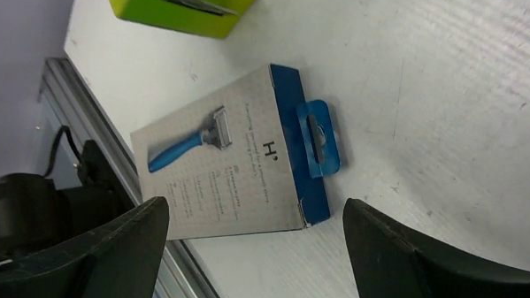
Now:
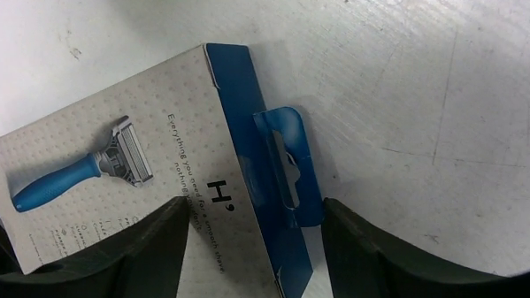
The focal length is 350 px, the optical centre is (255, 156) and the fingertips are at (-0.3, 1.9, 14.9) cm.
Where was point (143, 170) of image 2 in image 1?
[227, 139]
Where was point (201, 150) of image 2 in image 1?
[261, 124]
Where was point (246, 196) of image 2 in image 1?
[285, 150]
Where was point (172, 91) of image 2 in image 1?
[249, 90]
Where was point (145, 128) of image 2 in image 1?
[231, 113]
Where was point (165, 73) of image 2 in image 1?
[247, 80]
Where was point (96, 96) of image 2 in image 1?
[208, 95]
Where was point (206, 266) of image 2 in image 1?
[258, 200]
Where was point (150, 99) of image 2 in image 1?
[237, 95]
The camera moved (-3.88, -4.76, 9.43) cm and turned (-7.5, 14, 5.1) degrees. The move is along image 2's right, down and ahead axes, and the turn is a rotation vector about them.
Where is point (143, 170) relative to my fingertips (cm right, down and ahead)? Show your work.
In image 1: (227, 139)
Lens distortion: small
Without the rotation = (227, 139) rotated by (7.5, -14, -5.1) degrees = (133, 97)
Disparity in y = 97 - 170 = -73 px
Pixels from centre = 97 - 156 = -59 px
Depth = (focal length · move down - pixels from centre · move ahead) / disparity = (350 · (-4.76) - (-59) · 9.43) / (-73) = (-1666 - (-556.37)) / (-73) = -1109.63 / (-73) = 15.2 cm
Right of the camera = (x - centre x) · depth / focal length = (143 - 255) · 15.2 / 350 = -4.9 cm
Down from the camera = (y - centre y) · depth / focal length = (170 - 156) · 15.2 / 350 = 0.6 cm
Offset = (right, down, depth) - fingertips = (-4.9, 0.6, 15.2) - (-0.3, 1.9, 14.9) = (-4.6, -1.3, 0.3) cm
Is that point where the fingertips would close? maybe
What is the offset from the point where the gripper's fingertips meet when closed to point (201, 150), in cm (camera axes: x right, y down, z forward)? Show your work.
In image 1: (261, 124)
Lens distortion: small
Without the rotation = (261, 124) rotated by (7.5, -14, -5.1) degrees = (168, 79)
Disparity in y = 79 - 150 = -71 px
Pixels from centre = 79 - 156 = -77 px
Depth = (focal length · move down - pixels from centre · move ahead) / disparity = (350 · (-4.76) - (-77) · 9.43) / (-71) = (-1666 - (-726.11)) / (-71) = -939.89 / (-71) = 13.2 cm
Right of the camera = (x - centre x) · depth / focal length = (201 - 255) · 13.2 / 350 = -2.0 cm
Down from the camera = (y - centre y) · depth / focal length = (150 - 156) · 13.2 / 350 = -0.2 cm
Offset = (right, down, depth) - fingertips = (-2.0, -0.2, 13.2) - (-0.3, 1.9, 14.9) = (-1.7, -2.1, -1.7) cm
Is that point where the fingertips would close? no
